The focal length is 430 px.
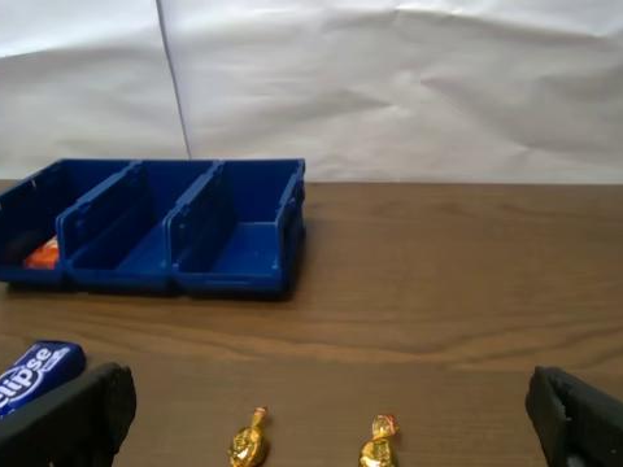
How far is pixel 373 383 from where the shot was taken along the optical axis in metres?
0.303

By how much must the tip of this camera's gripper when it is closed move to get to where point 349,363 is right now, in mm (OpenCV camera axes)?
(23, 67, 221)

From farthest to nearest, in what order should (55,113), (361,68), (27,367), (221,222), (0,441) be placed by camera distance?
(55,113) > (361,68) > (221,222) > (27,367) > (0,441)

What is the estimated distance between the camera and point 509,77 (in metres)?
0.505

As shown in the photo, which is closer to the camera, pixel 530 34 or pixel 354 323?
pixel 354 323

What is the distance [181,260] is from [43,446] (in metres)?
0.318

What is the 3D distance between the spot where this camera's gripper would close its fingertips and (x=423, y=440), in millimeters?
200

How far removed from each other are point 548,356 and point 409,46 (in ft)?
1.237

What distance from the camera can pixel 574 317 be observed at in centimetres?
34.6

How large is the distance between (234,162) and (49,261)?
0.676 feet

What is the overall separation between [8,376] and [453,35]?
1.756 ft

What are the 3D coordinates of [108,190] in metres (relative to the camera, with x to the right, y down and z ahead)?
(-0.202, -0.043, 0.435)

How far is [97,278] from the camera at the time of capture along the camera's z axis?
1.284 feet

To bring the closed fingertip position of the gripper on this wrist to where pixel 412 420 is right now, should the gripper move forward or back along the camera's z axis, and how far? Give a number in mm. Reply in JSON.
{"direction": "forward", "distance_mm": 175}

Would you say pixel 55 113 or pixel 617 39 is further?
pixel 55 113

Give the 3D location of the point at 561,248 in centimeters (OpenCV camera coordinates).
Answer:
(26.5, 1.6, 43.5)

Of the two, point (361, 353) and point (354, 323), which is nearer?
point (361, 353)

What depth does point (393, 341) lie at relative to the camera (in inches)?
13.25

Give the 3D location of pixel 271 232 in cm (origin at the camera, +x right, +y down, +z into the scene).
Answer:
(-4.5, -0.1, 49.2)

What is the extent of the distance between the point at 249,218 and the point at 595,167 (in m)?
0.457

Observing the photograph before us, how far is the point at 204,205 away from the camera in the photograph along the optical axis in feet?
1.391

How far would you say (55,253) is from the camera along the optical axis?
43.5 cm

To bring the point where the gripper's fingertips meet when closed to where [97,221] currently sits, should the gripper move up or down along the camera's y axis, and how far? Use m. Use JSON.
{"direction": "up", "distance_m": 0.043}

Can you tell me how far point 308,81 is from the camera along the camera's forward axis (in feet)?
1.781

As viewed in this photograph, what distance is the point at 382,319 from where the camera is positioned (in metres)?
0.360

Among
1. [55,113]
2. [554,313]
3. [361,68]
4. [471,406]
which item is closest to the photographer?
[471,406]

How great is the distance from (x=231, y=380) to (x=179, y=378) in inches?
1.55
